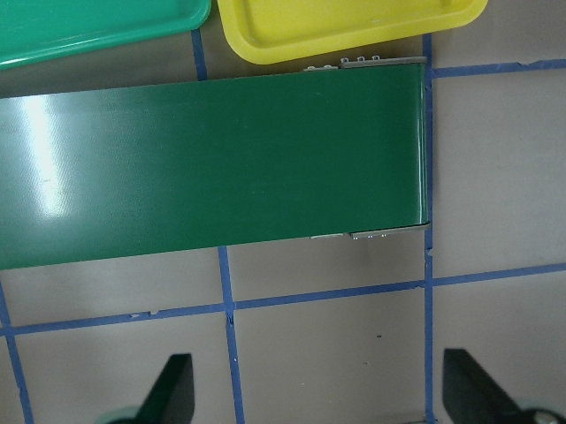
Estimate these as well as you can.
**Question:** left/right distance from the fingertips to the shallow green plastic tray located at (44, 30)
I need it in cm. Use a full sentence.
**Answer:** Centering the tool tip on the shallow green plastic tray located at (44, 30) calls for a sideways translation of 24.4 cm left.

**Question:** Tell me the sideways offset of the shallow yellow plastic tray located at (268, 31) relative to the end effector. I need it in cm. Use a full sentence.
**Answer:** The off-center distance of the shallow yellow plastic tray located at (268, 31) from the gripper centerline is 2.9 cm left.

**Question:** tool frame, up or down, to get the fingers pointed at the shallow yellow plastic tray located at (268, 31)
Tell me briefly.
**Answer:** It's up.

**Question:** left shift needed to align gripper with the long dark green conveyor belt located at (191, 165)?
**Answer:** yes

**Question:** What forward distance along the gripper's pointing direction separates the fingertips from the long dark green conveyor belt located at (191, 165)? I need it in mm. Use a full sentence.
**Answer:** The remaining forward travel before the fingers are even with the long dark green conveyor belt located at (191, 165) is 218 mm.

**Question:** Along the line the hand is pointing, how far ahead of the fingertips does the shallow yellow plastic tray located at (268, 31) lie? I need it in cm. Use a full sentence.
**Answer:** Measured along the approach axis, the fingertips are short of the shallow yellow plastic tray located at (268, 31) by 27.8 cm.

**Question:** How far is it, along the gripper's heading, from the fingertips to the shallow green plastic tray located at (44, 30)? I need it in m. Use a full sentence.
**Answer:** Along the tool axis, the shallow green plastic tray located at (44, 30) sits beyond the tool tip by 0.257 m.

